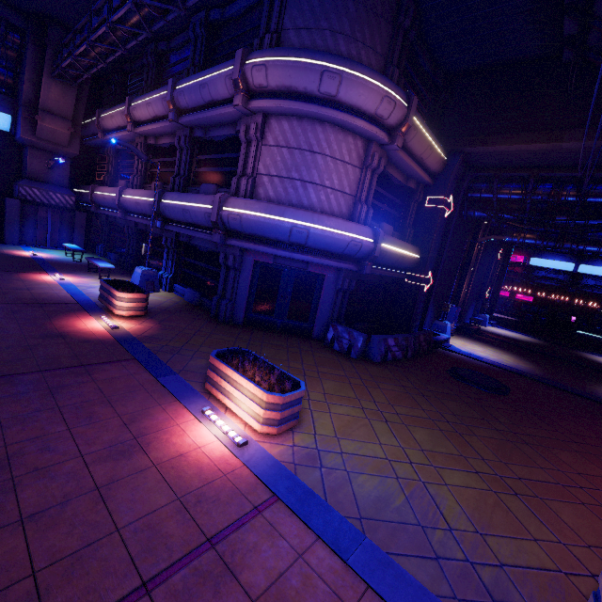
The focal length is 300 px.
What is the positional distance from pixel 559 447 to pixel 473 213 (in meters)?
14.3

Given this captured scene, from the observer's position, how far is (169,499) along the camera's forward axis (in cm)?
381

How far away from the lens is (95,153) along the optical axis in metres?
23.2

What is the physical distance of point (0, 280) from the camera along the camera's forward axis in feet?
36.6

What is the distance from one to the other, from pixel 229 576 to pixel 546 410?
35.5 feet

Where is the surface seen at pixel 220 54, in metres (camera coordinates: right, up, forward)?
(-3.41, 10.48, 12.78)

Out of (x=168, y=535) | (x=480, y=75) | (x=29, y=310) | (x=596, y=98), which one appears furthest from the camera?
(x=480, y=75)

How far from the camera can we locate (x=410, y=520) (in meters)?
4.26

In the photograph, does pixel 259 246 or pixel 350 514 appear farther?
pixel 259 246

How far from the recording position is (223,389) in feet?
20.0

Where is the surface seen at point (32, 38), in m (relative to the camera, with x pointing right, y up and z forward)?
(-14.62, 14.32, 16.39)

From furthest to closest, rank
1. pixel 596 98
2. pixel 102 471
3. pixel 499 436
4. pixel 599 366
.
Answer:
pixel 599 366 → pixel 596 98 → pixel 499 436 → pixel 102 471

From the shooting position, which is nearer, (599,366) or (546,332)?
(599,366)

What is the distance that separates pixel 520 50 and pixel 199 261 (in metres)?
15.7

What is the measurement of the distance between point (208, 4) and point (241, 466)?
17587mm

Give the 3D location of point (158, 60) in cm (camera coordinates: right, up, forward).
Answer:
(-769, 1297, 1625)

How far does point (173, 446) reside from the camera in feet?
15.5

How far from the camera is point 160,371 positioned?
694 centimetres

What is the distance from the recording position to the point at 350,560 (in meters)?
3.50

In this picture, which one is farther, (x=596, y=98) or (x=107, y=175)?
(x=107, y=175)

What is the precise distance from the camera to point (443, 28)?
11.6 metres

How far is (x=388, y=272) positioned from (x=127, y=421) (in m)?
11.4

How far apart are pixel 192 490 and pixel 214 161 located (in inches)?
503
